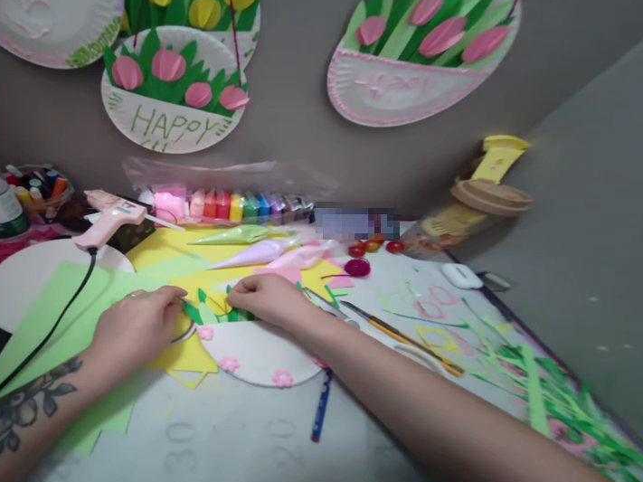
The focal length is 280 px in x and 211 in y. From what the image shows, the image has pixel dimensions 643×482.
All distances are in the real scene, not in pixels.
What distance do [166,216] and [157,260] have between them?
0.322 ft

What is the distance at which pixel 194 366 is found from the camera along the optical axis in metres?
0.290

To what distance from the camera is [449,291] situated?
570 mm

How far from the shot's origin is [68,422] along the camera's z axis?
17.8 centimetres

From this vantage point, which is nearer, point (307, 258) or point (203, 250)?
point (203, 250)

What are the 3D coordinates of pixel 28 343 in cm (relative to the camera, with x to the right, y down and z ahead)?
(-29.0, 14.8, 21.1)

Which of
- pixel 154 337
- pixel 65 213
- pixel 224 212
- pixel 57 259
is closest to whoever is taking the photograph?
pixel 154 337

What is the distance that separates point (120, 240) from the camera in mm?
333

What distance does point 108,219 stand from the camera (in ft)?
0.961

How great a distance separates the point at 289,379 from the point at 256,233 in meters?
0.272

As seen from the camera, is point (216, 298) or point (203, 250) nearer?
point (216, 298)

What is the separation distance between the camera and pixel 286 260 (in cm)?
44.6

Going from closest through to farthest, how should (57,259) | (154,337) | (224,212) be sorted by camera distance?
(154,337) < (57,259) < (224,212)

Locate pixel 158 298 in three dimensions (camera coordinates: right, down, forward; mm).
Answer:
(-158, 81, 258)

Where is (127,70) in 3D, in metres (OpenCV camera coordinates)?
(-0.194, -0.246, 0.248)

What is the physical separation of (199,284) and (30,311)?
20.8 cm

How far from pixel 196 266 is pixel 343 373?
9.31 inches

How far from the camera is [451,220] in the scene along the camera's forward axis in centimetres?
55.1

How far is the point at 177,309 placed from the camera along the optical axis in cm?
31.1

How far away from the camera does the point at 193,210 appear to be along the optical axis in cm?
44.3

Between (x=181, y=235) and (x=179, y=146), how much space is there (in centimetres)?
18.1

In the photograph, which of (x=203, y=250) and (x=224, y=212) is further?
(x=224, y=212)

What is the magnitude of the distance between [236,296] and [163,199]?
245 mm
